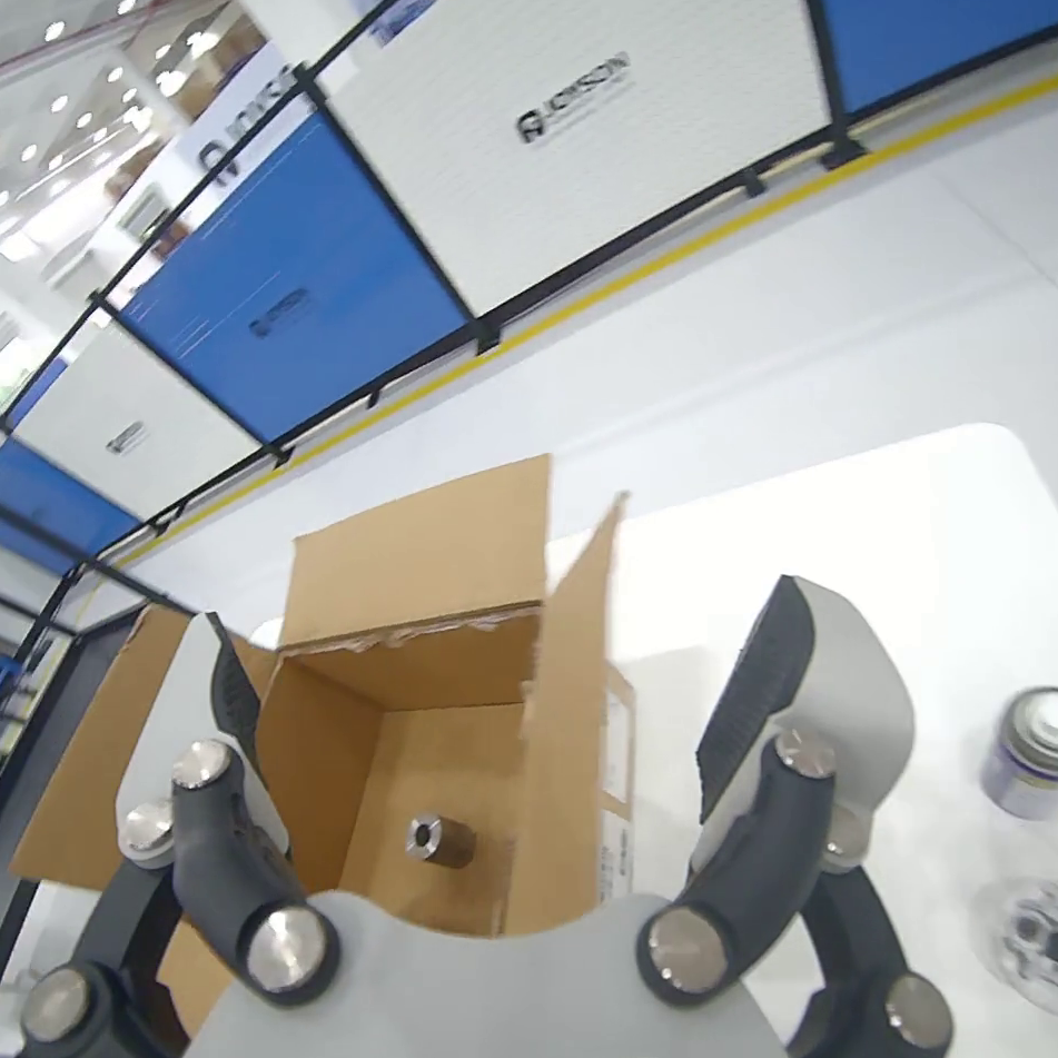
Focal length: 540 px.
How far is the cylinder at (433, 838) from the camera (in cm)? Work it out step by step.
Actual span ≈ 5.7 cm
Edges: (407, 832), (474, 849)
Span in the image = √((474 − 407)² + (849 − 832)²) = 69 px
Distance = focal length × actual span ÷ span in the image = 540 × 5.7 ÷ 69 = 44.6 cm
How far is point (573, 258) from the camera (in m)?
2.215
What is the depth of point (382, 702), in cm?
58.3
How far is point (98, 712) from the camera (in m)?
0.430
